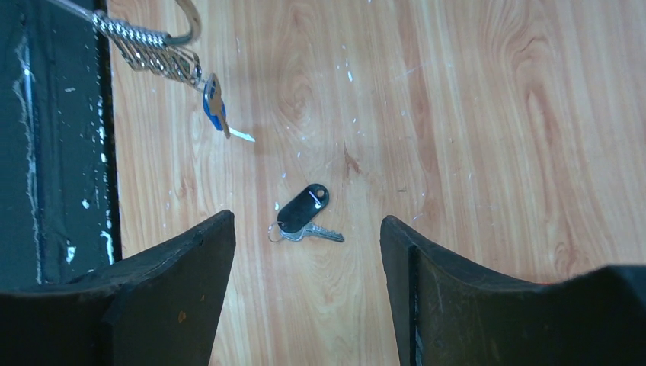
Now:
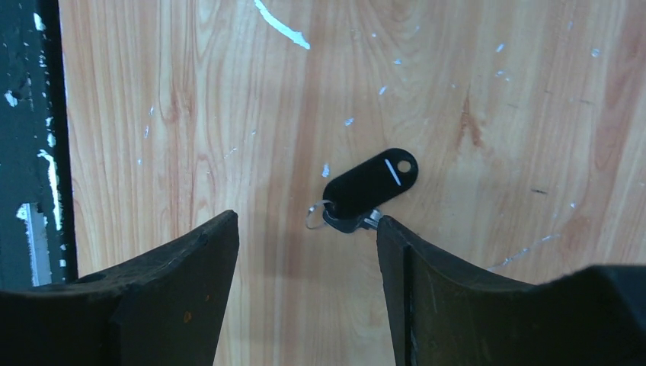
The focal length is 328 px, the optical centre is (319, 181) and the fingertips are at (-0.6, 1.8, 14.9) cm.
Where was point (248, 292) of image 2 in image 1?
[242, 297]
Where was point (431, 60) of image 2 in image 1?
[321, 133]
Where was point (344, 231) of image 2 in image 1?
[295, 240]
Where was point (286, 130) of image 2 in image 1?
[249, 188]
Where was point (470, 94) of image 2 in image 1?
[346, 146]
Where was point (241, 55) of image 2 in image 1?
[218, 152]
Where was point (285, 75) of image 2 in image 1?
[244, 157]
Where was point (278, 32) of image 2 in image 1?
[236, 136]
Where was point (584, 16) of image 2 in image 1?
[390, 97]
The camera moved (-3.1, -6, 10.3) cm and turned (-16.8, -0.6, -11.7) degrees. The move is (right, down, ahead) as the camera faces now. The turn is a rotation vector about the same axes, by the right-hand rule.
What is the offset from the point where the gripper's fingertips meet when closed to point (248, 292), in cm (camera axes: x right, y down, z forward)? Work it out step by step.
Match in image 1: (242, 297)
Lens distortion: small
Without the rotation = (242, 297) rotated by (16.8, 0.6, 11.7) degrees = (238, 180)
Parallax in y = 180 − 292 = -112 px
Pixels from centre = 180 − 181 = -1 px
Depth = (focal length × move down − pixels from centre × move ahead) ÷ parallax = (328 × (-6) − (-1) × 10.3) ÷ (-112) = (-1968 − (-10.3)) ÷ (-112) = -1957.7 ÷ (-112) = 17.5 cm
Right of the camera = (x − centre x) × depth ÷ focal length = (248 − 319) × 17.5 ÷ 328 = -3.8 cm
Down from the camera = (y − centre y) × depth ÷ focal length = (292 − 181) × 17.5 ÷ 328 = 5.9 cm
Offset = (right, down, depth) − fingertips = (-3.8, 5.9, 17.5) − (-0.6, 1.8, 14.9) = (-3.2, 4.1, 2.6) cm
Between the fingers? no
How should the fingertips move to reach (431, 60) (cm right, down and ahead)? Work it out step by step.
Match in image 1: (321, 133)
Lens distortion: small
Without the rotation = (321, 133) rotated by (16.8, 0.6, 11.7) degrees = (346, 30)
Parallax in x = 346 − 431 = -85 px
Pixels from centre = 346 − 319 = 27 px
Depth = (focal length × move right − pixels from centre × move ahead) ÷ parallax = (328 × (-3.1) − 27 × 10.3) ÷ (-85) = (-1016.8 − 278.1) ÷ (-85) = -1294.9 ÷ (-85) = 15.2 cm
Right of the camera = (x − centre x) × depth ÷ focal length = (431 − 319) × 15.2 ÷ 328 = 5.2 cm
Down from the camera = (y − centre y) × depth ÷ focal length = (60 − 181) × 15.2 ÷ 328 = -5.6 cm
Offset = (right, down, depth) − fingertips = (5.2, -5.6, 15.2) − (-0.6, 1.8, 14.9) = (5.8, -7.4, 0.3) cm
Between the fingers? no
